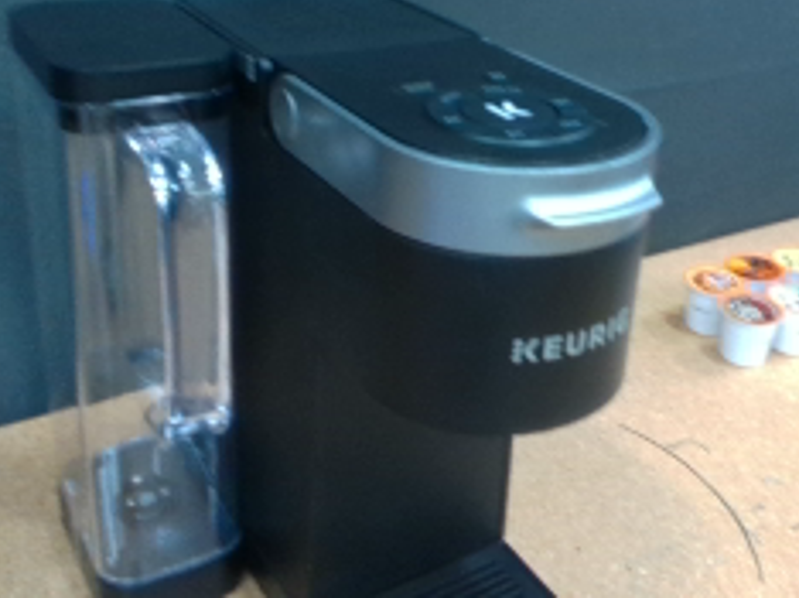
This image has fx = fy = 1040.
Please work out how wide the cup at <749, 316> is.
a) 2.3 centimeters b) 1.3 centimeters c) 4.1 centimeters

c

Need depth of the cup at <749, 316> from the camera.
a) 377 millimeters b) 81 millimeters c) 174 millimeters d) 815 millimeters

d

